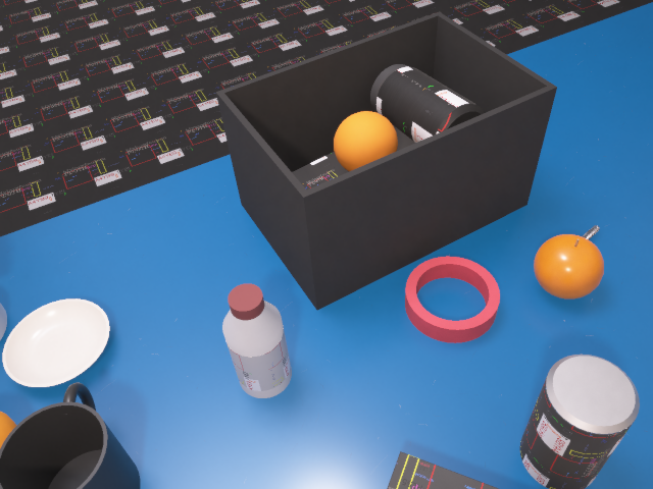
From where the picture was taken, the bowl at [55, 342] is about 65.4cm away.
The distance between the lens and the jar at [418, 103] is 67.8cm.
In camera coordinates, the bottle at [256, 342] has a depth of 53.2cm.
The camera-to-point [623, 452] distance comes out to 54.2cm.
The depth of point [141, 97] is 252.2cm.
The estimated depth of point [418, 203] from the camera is 63.6cm.
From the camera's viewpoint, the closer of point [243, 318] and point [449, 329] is point [243, 318].
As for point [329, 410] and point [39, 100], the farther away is point [39, 100].
